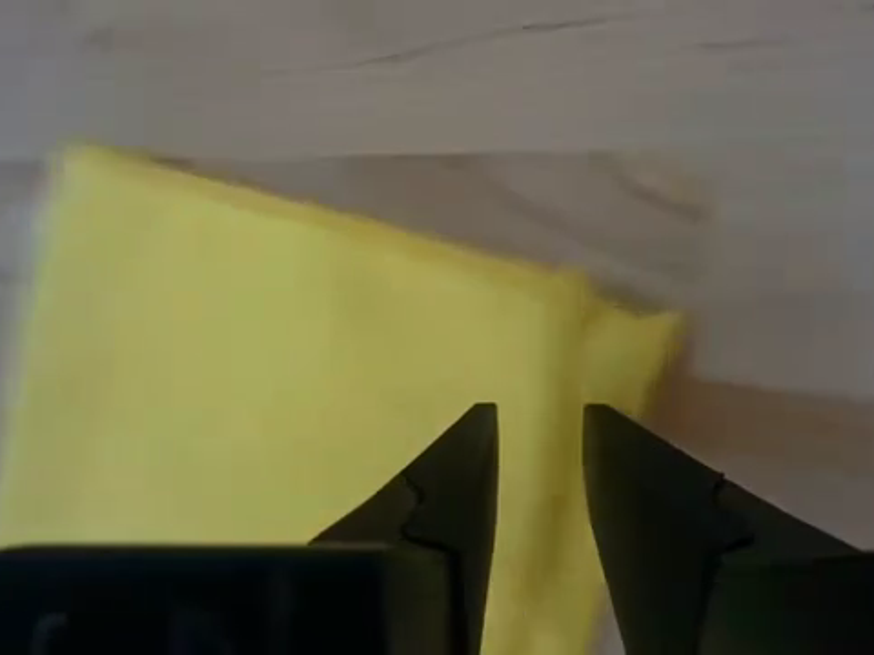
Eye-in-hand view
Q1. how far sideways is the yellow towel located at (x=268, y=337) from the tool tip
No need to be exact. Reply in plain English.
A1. 73 millimetres to the left to line up with the yellow towel.

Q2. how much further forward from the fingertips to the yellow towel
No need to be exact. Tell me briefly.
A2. 54 millimetres from the fingertips.

